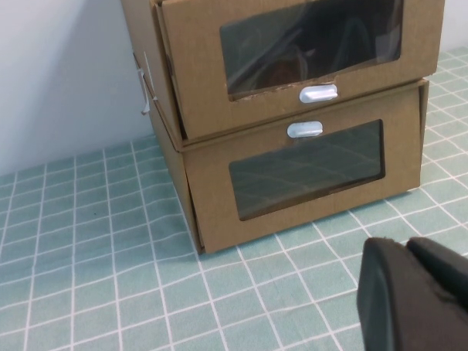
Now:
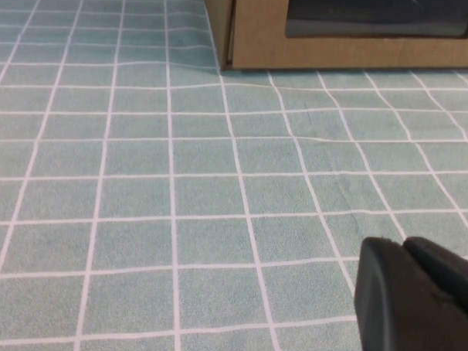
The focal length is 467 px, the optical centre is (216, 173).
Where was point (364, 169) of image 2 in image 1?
[327, 330]
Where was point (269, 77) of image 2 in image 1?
[238, 250]
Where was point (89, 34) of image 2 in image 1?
[88, 247]
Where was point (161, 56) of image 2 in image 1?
[149, 255]
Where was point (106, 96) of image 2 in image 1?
[114, 311]
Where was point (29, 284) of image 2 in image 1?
out of view
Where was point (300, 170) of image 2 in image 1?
[278, 346]
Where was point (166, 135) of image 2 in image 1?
[168, 341]
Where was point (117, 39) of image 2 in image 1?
[111, 245]
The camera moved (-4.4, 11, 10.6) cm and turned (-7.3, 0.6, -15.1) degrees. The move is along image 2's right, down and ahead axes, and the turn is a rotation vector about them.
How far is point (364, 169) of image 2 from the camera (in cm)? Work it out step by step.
Same point in image 1: (327, 330)
Lens distortion: small
Without the rotation = (327, 330) rotated by (7.3, -0.6, 15.1) degrees = (283, 288)
Parallax in y = 288 - 169 = 119 px
Pixels from centre = 288 - 173 = 115 px
Depth = (focal length * move down - pixels from centre * move ahead) / parallax = (467 * 11 - 115 * 10.6) / 119 = (5137 - 1219) / 119 = 3918 / 119 = 32.9 cm
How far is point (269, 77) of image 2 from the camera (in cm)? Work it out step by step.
Same point in image 1: (238, 250)
Lens distortion: small
Without the rotation = (238, 250) rotated by (7.3, -0.6, 15.1) degrees = (220, 193)
Parallax in y = 193 - 77 = 116 px
Pixels from centre = 193 - 173 = 20 px
Depth = (focal length * move down - pixels from centre * move ahead) / parallax = (467 * 11 - 20 * 10.6) / 116 = (5137 - 212) / 116 = 4925 / 116 = 42.5 cm
